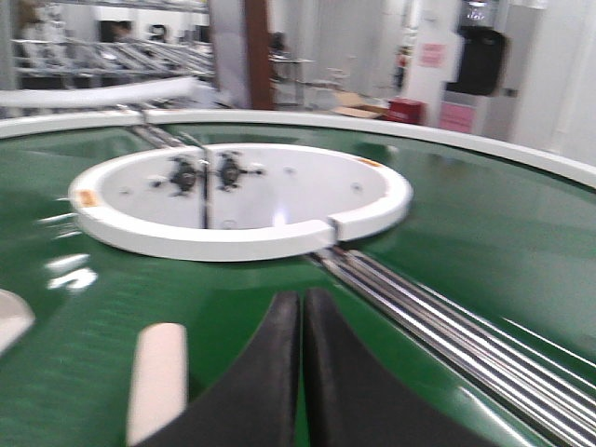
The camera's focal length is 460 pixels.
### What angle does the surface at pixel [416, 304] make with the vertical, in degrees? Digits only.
90

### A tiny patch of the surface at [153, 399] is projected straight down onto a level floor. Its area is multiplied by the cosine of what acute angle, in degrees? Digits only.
3

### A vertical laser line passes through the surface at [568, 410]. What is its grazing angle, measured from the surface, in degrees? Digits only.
89

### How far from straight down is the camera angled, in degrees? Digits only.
67

